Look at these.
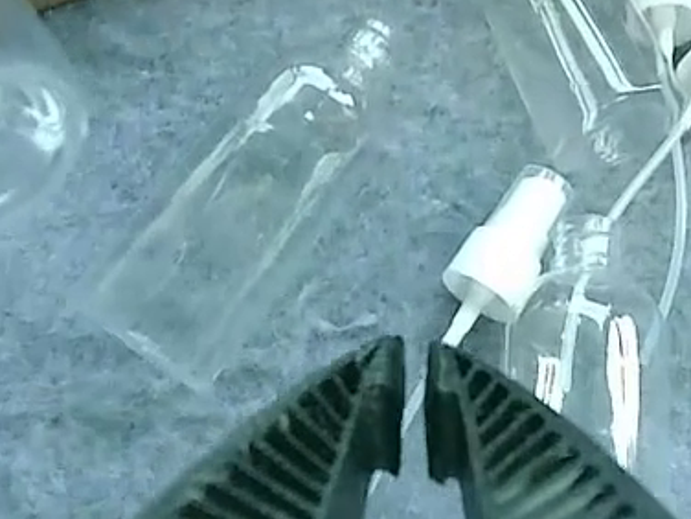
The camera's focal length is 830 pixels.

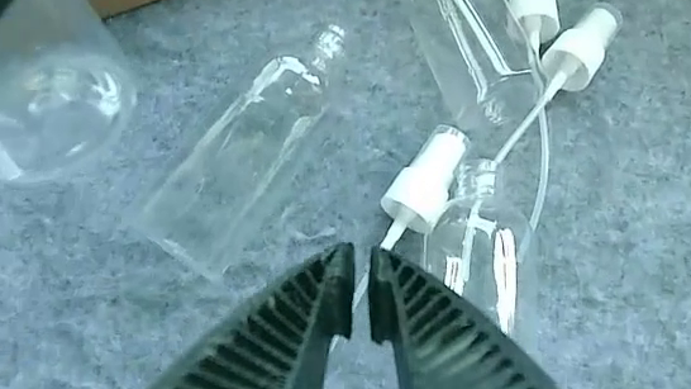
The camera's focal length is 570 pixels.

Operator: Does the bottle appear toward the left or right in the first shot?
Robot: Left
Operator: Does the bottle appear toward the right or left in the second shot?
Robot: Left
